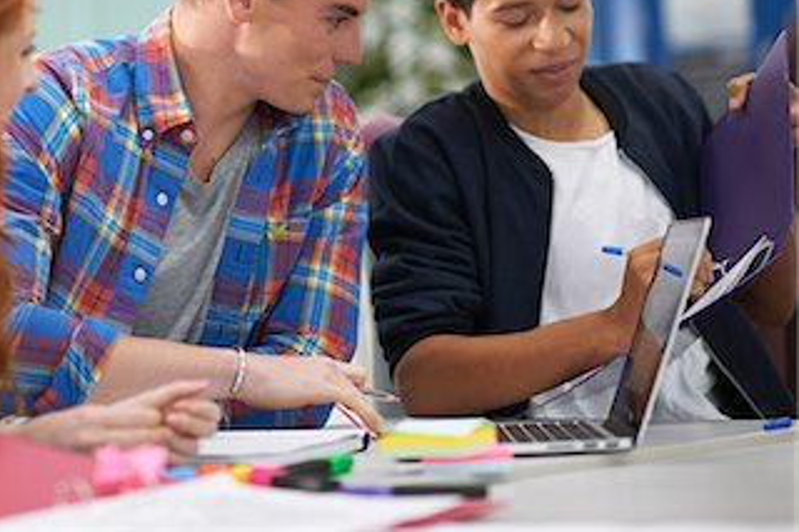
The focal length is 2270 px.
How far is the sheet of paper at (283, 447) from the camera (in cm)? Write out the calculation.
Edge pixels: (198, 449), (367, 443)
Actual size across the line of sight ≈ 12.6 cm
Size in pixels = √((367 - 198)² + (449 - 443)²) = 169 px
Distance = focal length × actual size / size in pixels = 2270 × 12.6 / 169 = 169.2 cm
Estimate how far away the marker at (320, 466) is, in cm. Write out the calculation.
Edge pixels: (287, 469), (354, 457)
Actual size across the line of sight ≈ 4.5 cm
Size in pixels = √((354 - 287)² + (469 - 457)²) = 68 px
Distance = focal length × actual size / size in pixels = 2270 × 4.5 / 68 = 150.2 cm
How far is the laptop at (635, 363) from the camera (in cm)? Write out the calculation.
Edge pixels: (709, 218), (507, 447)
Actual size across the line of sight ≈ 23.4 cm
Size in pixels = √((709 - 507)² + (447 - 218)²) = 305 px
Distance = focal length × actual size / size in pixels = 2270 × 23.4 / 305 = 174.2 cm
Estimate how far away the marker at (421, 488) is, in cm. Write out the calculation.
Edge pixels: (339, 486), (488, 489)
Actual size across the line of sight ≈ 9.2 cm
Size in pixels = √((488 - 339)² + (489 - 486)²) = 149 px
Distance = focal length × actual size / size in pixels = 2270 × 9.2 / 149 = 140.2 cm
